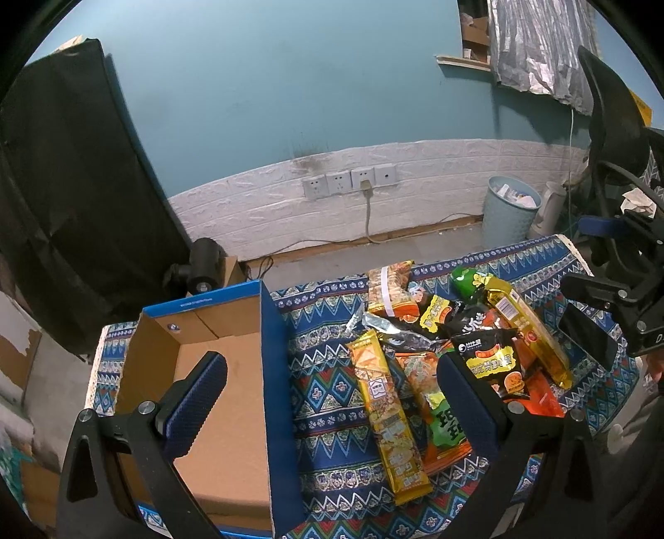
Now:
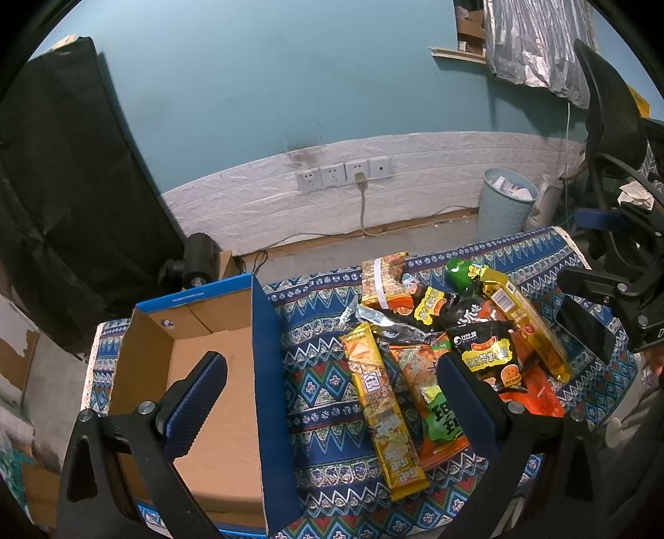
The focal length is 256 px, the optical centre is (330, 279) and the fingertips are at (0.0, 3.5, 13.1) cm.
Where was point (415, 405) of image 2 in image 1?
[420, 411]
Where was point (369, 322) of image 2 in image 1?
[376, 329]
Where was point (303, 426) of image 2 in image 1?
[309, 432]
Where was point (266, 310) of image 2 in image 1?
[273, 317]
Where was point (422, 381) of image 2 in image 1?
[427, 388]
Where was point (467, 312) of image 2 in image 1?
[472, 320]
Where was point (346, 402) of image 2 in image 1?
[352, 408]
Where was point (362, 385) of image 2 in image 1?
[368, 392]
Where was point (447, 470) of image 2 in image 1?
[450, 475]
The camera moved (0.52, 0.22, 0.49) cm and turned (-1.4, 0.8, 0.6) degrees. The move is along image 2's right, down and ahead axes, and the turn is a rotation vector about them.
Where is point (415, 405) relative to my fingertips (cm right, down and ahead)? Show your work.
Match in image 1: (420, 411)
Lens distortion: too large to triangulate
Depth ≈ 26.3 cm
Right of the camera ≈ 10.0 cm
Down from the camera ≈ 14.9 cm
Offset = (right, down, depth) − fingertips = (10.0, 14.9, 26.3) − (0.0, 3.5, 13.1) = (10.0, 11.4, 13.2) cm
If I closed now, would that point be between the fingertips? no
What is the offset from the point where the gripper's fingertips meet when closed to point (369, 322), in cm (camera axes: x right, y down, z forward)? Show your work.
Match in image 1: (376, 329)
Lens distortion: small
Without the rotation = (376, 329) rotated by (1.4, -0.8, -0.6) degrees = (373, 322)
Shift in x = 373 − 369 = 4 px, too small to triangulate
Depth ≈ 34.2 cm
Right of the camera ≈ 5.4 cm
Down from the camera ≈ 5.9 cm
Offset = (right, down, depth) − fingertips = (5.4, 5.9, 34.2) − (0.0, 3.5, 13.1) = (5.4, 2.4, 21.1) cm
If I closed now, would that point be between the fingertips? no
